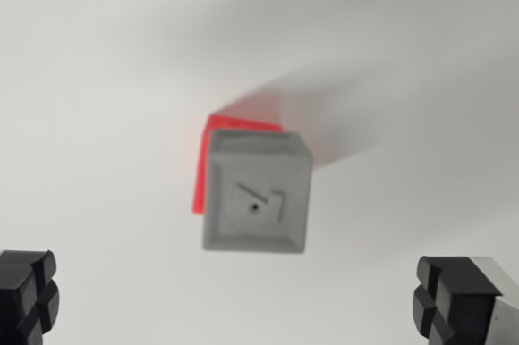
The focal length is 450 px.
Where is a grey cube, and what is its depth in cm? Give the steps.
Position in the image: (256, 191)
Endpoints: (206, 188), (308, 194)
Apparent size = sqrt((308 - 206)**2 + (194 - 188)**2) = 102 px
Actual size ~ 5.1 cm
Depth = focal length * actual size / apparent size = 450 * 5.1 / 102 = 22.5 cm
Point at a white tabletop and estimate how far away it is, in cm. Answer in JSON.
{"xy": [68, 64], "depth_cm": 31.6}
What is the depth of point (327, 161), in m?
0.335
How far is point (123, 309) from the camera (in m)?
0.374
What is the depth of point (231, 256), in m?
0.359
